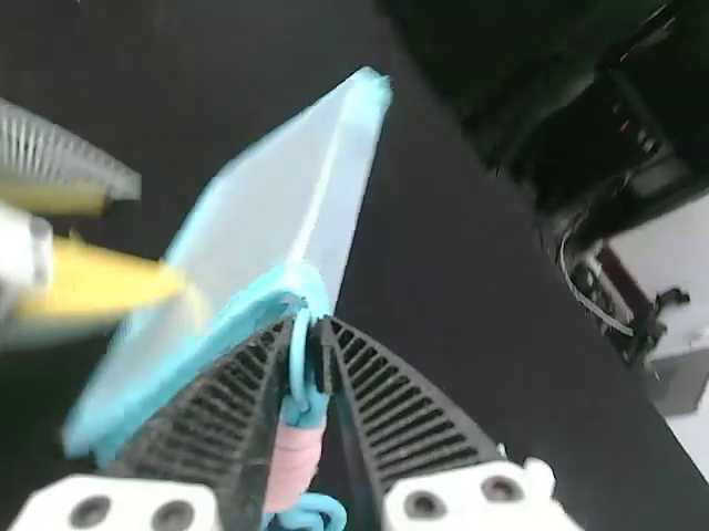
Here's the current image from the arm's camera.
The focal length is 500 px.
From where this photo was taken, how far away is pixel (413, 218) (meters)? It's roughly 0.388 m from the lens.
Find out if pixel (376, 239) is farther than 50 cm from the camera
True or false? False
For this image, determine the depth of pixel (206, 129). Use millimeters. Estimated at 332 mm.
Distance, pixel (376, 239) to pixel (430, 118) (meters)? It's about 0.143 m.
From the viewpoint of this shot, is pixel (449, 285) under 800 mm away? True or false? True
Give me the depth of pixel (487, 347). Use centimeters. Estimated at 37.3 cm.
